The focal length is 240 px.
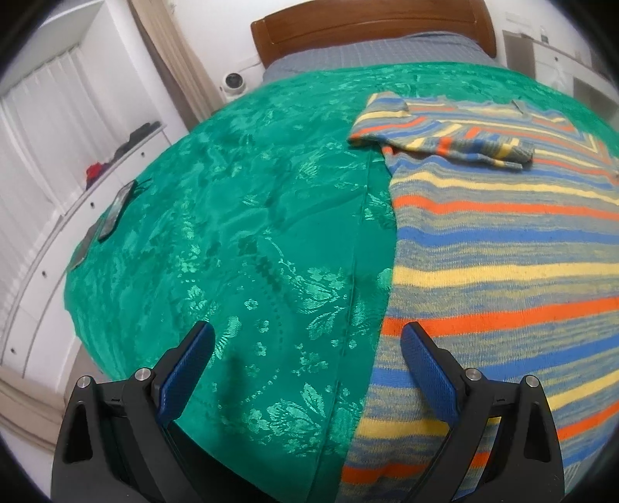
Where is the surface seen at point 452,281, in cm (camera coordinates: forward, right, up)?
(11.0, 7.7, -1.3)

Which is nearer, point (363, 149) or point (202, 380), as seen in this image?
point (202, 380)

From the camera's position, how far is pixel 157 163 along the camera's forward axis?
53.9 centimetres

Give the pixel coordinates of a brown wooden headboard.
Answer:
[371, 27]

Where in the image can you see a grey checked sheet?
(371, 52)

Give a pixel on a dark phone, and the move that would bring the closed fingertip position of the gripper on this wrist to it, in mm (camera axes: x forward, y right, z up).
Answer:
(115, 211), offset (234, -400, 131)

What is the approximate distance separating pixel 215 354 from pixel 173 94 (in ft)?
7.82

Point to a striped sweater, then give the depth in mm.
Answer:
(503, 240), 109 mm

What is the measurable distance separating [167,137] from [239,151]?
77.57 inches

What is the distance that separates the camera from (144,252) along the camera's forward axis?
227 millimetres

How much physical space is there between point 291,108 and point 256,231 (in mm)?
373

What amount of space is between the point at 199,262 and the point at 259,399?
124 millimetres

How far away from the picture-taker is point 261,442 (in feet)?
0.29

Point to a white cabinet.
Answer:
(57, 257)

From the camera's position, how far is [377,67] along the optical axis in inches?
26.42

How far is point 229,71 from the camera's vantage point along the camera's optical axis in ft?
5.23

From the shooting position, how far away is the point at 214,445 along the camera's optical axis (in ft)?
0.30

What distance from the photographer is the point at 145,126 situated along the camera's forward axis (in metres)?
1.46

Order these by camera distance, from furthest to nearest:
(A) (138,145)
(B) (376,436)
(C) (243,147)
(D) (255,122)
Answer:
(A) (138,145) → (D) (255,122) → (C) (243,147) → (B) (376,436)

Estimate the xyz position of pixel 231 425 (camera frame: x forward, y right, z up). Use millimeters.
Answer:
(99, -42, -90)

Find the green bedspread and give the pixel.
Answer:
(240, 216)

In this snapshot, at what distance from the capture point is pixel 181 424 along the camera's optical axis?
0.347ft
